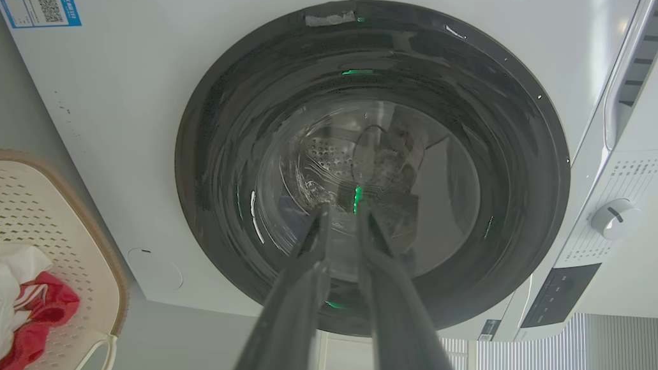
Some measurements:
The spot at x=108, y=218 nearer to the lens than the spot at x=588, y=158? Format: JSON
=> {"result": false}
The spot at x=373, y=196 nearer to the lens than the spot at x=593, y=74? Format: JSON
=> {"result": false}
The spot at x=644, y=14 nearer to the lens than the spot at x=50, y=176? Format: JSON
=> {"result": true}
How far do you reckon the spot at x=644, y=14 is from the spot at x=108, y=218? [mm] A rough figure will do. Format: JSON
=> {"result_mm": 796}
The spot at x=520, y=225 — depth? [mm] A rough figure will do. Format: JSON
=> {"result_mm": 384}
